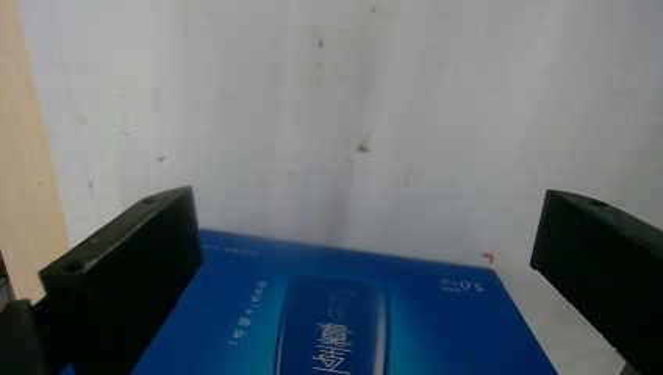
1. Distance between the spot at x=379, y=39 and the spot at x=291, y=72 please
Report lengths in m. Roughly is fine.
about 0.06 meters
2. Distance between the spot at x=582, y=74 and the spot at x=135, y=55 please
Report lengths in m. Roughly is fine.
about 0.30 meters
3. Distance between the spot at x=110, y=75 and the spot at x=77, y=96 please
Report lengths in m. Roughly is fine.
about 0.03 meters
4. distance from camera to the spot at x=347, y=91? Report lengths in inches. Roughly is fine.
about 9 inches
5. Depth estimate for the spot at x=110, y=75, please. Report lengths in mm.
about 243 millimeters
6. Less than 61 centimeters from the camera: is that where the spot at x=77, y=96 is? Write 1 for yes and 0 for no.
1
